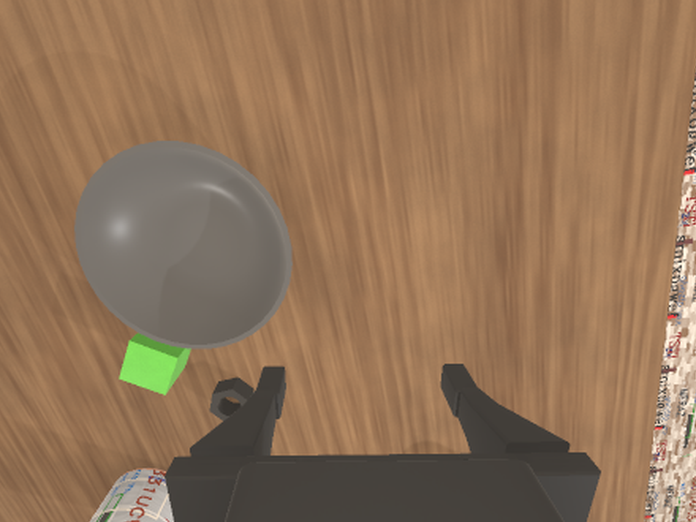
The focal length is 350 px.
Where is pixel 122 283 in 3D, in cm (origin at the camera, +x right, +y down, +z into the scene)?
(-13.1, 1.3, 20.0)

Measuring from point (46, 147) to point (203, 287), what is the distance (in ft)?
0.38

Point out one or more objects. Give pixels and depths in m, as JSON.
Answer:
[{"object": "nut", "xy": [230, 389], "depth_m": 0.232}, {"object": "bowl", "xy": [182, 244], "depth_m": 0.210}, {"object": "cube", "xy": [152, 364], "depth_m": 0.207}]

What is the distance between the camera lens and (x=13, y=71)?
0.600 feet

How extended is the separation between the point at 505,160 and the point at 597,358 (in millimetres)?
152

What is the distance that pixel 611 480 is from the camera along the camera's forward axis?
11.01 inches

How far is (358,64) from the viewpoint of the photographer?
0.610 feet

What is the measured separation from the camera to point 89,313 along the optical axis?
8.98 inches

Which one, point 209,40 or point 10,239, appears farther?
point 10,239

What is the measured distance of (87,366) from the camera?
0.24 metres

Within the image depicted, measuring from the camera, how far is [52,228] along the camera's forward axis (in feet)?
0.69

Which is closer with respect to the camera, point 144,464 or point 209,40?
point 209,40

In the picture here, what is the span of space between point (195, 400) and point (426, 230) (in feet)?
0.66

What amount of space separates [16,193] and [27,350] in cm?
11.0

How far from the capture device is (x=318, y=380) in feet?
0.81

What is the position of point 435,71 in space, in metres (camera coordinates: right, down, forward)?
(0.046, -0.098, 0.188)

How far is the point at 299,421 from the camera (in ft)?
0.85

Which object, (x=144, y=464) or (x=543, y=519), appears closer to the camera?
(x=543, y=519)
